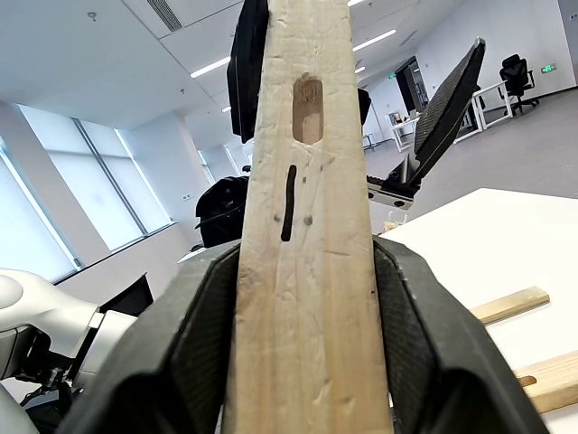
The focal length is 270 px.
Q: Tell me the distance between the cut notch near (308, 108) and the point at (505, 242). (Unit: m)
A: 0.542 metres
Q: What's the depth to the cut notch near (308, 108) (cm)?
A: 10.3 centimetres
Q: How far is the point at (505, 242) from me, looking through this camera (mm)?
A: 495 millimetres
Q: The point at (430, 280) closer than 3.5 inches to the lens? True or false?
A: true
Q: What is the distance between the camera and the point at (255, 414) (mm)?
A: 65 millimetres
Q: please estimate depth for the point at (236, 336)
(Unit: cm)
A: 7.1 centimetres
